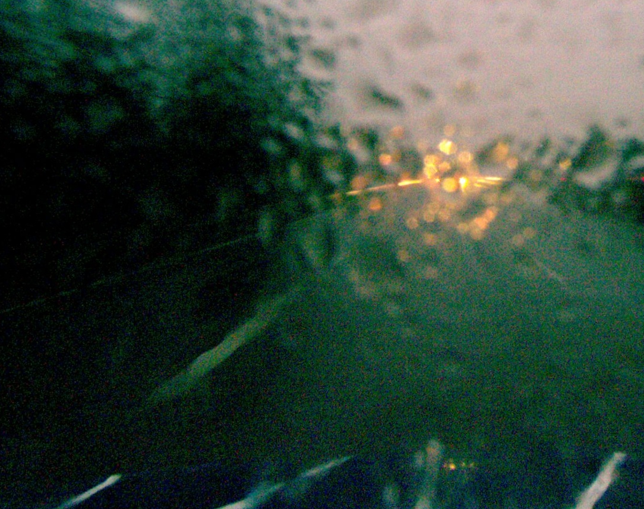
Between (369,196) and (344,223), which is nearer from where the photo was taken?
(344,223)

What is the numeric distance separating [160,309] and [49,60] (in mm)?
8301

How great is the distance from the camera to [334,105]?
33495 mm

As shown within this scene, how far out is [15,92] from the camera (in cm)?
1562

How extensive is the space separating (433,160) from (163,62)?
22756mm

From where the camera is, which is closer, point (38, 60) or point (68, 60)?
point (38, 60)

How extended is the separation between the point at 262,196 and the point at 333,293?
2750 centimetres

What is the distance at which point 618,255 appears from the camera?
9.53 m

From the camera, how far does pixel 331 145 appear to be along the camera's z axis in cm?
5142

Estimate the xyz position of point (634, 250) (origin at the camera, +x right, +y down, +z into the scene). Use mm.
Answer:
(6213, -8, 9870)

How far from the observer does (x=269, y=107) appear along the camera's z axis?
115ft

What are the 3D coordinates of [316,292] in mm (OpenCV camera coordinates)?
(-33, 555, 8556)

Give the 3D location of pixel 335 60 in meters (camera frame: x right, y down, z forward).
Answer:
(0.89, -12.76, 35.15)

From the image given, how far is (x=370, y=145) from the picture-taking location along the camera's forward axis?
243ft

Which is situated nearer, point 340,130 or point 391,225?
point 391,225

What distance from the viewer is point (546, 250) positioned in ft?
35.3

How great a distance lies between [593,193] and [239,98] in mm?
17803

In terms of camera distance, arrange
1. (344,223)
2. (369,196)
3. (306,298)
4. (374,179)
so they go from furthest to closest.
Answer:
(374,179) → (369,196) → (344,223) → (306,298)

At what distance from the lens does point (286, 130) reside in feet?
103

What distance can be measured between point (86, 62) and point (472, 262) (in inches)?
531

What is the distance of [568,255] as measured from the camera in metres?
10.2

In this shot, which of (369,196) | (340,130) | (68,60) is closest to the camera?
(68,60)

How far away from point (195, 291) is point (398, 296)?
11.4 ft
